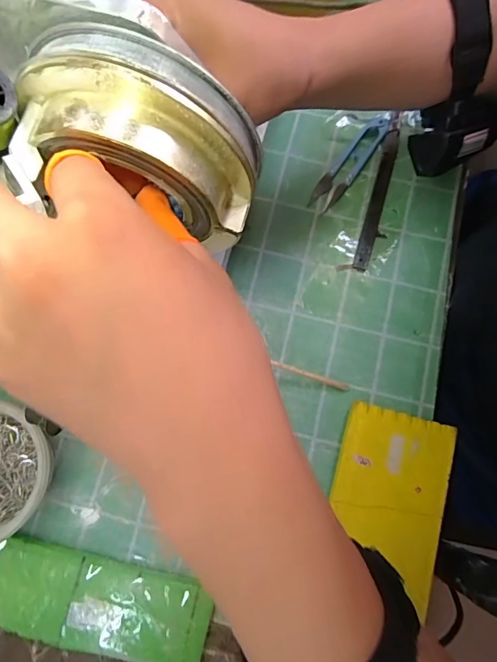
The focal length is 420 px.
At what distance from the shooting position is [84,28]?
172 millimetres

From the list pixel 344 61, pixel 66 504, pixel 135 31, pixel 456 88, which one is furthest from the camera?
pixel 66 504

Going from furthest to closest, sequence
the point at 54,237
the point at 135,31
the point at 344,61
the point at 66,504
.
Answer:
1. the point at 66,504
2. the point at 344,61
3. the point at 135,31
4. the point at 54,237

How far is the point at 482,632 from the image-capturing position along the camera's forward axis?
1.553 ft

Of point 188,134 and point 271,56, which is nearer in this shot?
point 188,134

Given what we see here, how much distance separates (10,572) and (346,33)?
416 mm

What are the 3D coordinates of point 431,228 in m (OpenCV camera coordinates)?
(0.161, -0.089, 0.374)

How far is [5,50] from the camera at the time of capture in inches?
7.88

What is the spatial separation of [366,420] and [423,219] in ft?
0.608

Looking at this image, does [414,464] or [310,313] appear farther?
[310,313]

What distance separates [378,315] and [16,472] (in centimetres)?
30.4

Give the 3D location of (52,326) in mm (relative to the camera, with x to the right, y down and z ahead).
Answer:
(-61, -1, 131)

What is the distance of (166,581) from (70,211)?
28.1cm

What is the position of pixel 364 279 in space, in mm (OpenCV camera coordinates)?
(99, -44, 363)

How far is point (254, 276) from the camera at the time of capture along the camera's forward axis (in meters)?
0.364

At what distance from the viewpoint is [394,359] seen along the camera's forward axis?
34.7 cm

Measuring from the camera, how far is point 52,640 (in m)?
0.293

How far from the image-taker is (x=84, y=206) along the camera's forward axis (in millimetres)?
131

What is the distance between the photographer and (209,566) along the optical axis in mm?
156

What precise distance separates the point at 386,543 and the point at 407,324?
0.556 ft

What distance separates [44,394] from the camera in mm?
146

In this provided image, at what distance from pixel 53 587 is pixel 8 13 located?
0.343m

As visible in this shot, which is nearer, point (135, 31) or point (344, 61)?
point (135, 31)
